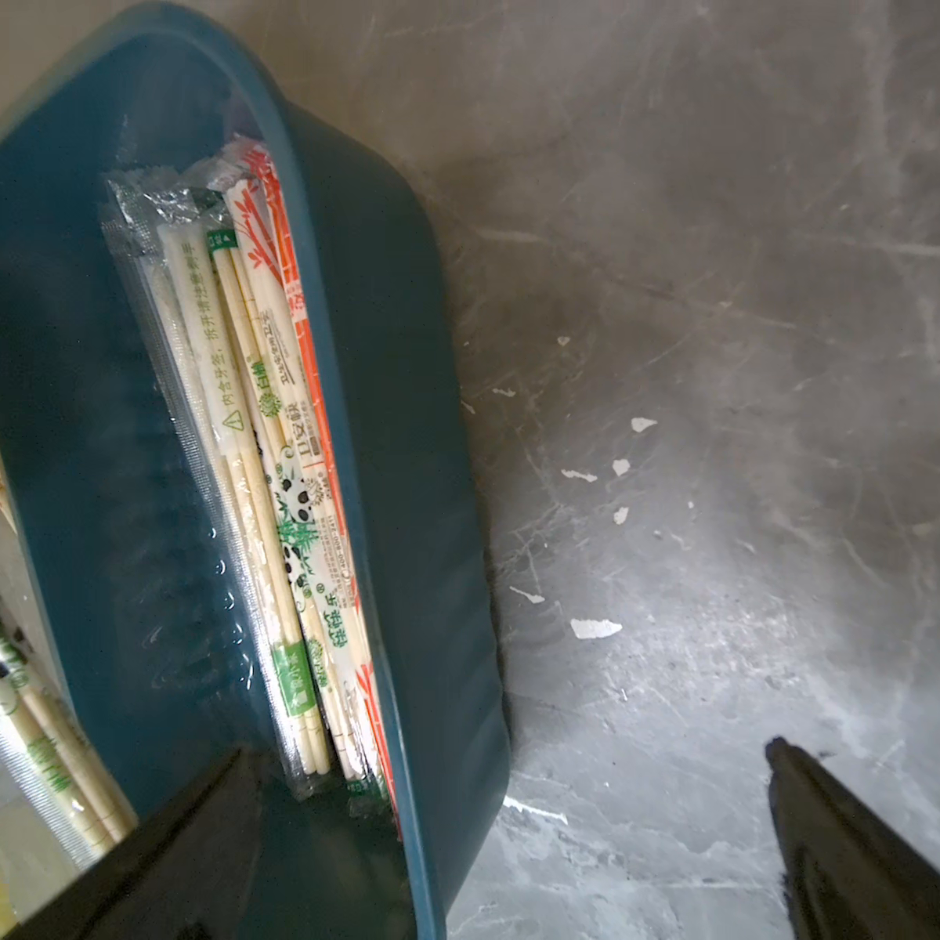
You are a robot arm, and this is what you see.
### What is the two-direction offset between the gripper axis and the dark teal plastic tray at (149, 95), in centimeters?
Left: 9.0 cm and up: 10.8 cm.

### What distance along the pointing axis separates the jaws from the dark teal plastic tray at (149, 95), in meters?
0.099 m.

